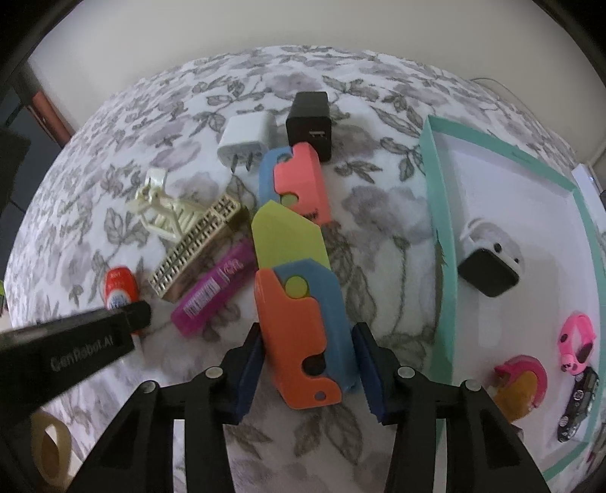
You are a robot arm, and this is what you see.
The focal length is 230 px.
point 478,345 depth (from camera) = 11 cm
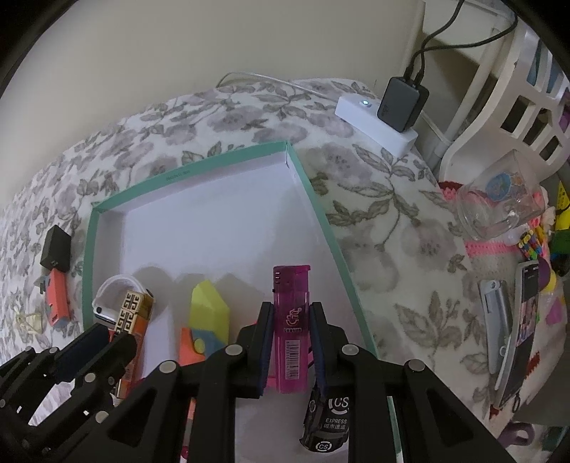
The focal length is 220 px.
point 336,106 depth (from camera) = 27 cm
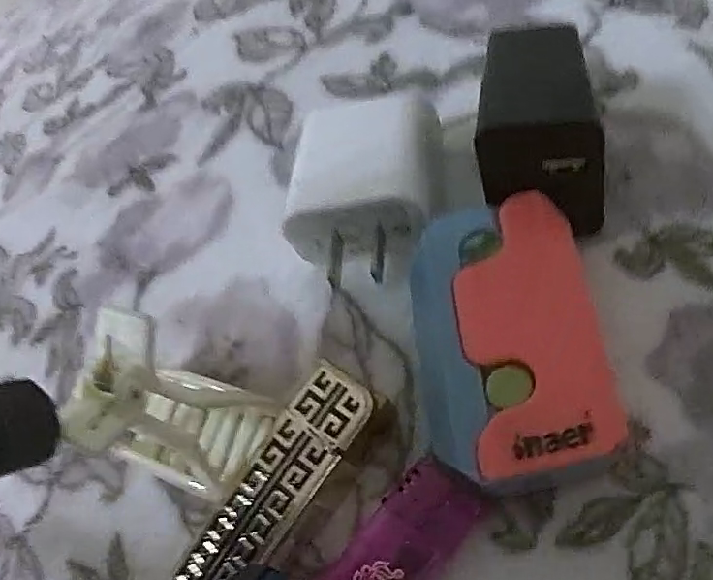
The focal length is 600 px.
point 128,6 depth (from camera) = 37 cm
